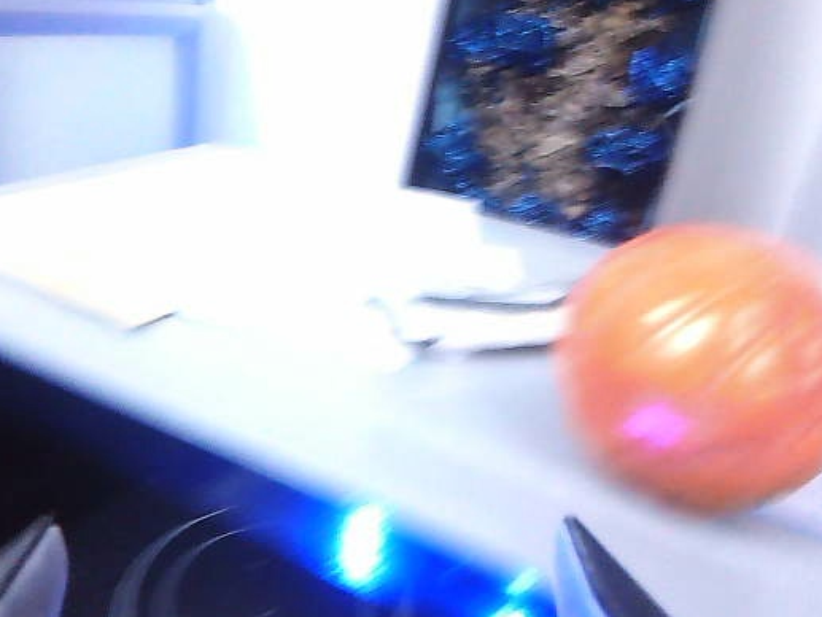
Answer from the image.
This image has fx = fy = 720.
What about the orange seen at (711, 363), within 200mm of the jaw tips? (yes/no)
Yes
